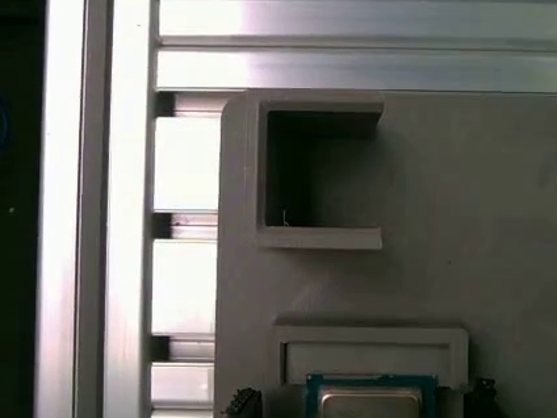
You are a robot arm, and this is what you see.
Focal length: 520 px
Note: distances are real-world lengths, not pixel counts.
Any idea how far the spot at pixel 25,145 is from the spot at pixel 122,229?

Looks like 1024mm.

So how far away from us is the spot at pixel 461,24 in this picture?

Its depth is about 167mm.

How far off is the spot at pixel 122,229 from whoever took this picture?

About 176mm.

Camera distance of the spot at pixel 25,239?

It's about 1079mm away.

From the camera, how far is the spot at pixel 25,145?

Estimated at 1086mm.

the spot at pixel 275,175 further from lens than the spot at pixel 267,57

nope

